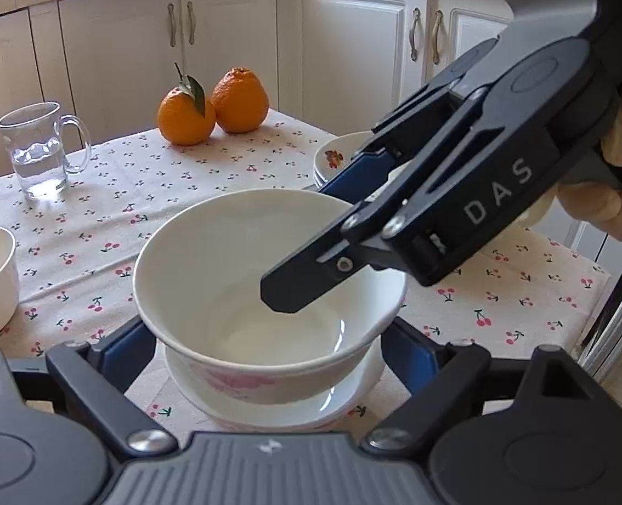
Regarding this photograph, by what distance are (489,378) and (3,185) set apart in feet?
1.89

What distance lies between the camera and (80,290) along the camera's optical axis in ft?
0.96

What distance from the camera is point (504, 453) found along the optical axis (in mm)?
56

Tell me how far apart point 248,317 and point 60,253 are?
0.814 feet

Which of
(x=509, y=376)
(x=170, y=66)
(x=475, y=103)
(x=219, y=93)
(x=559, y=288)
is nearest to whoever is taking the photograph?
(x=509, y=376)

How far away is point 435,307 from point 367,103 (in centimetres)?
102.5

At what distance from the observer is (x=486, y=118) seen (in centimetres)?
9.9

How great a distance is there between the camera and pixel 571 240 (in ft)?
2.86

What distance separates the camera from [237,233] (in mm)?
192

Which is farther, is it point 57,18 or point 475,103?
point 57,18

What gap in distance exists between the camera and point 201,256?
0.18m

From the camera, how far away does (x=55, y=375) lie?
7.9 cm

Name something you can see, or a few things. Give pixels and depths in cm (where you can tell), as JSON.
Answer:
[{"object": "clear glass mug", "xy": [41, 152]}, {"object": "shallow white dish", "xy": [275, 409]}, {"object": "wide bowl", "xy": [253, 250], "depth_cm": 19.4}]

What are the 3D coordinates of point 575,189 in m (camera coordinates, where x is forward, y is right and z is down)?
(0.130, 0.101, -0.021)

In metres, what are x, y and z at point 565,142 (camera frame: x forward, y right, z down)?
(0.083, 0.063, -0.025)

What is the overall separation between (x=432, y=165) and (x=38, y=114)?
19.10 inches

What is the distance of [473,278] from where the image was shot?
0.33 m

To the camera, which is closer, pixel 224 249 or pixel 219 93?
pixel 224 249
